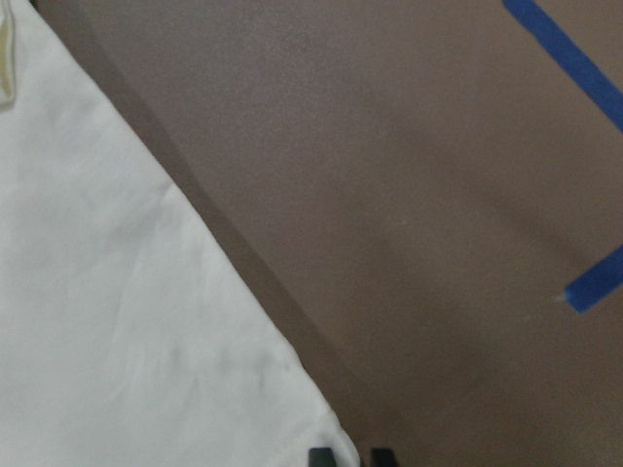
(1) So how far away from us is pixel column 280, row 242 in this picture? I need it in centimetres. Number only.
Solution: 17.2
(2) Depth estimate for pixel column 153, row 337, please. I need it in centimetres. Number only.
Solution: 16.7
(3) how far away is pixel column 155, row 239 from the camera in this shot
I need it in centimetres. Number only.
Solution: 17.2
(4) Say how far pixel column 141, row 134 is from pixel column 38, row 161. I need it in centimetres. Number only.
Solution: 4.3
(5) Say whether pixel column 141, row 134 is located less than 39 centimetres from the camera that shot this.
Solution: Yes
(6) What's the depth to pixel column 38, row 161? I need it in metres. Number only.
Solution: 0.184
